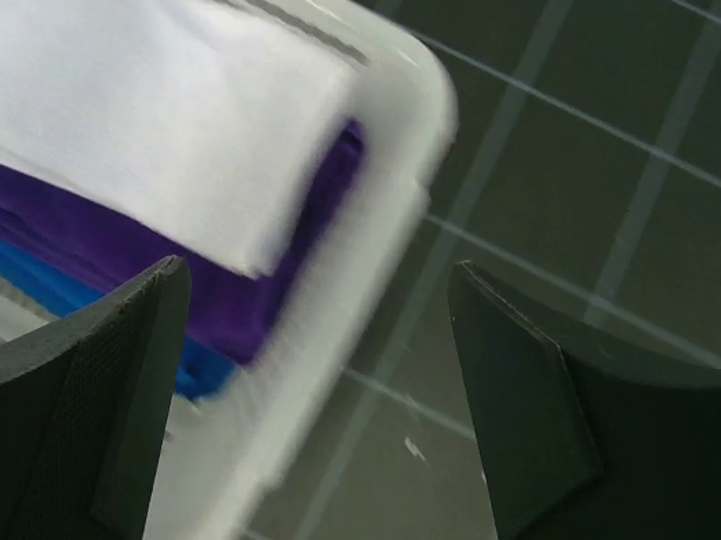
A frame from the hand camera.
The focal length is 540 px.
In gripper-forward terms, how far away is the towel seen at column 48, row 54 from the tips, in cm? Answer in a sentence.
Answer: That'd be 16.2 centimeters.
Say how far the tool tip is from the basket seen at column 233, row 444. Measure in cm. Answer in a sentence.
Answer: Distance is 13.7 centimeters.
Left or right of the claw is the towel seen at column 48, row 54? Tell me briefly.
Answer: Left, judging by the image.
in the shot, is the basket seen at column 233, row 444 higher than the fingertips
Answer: No.
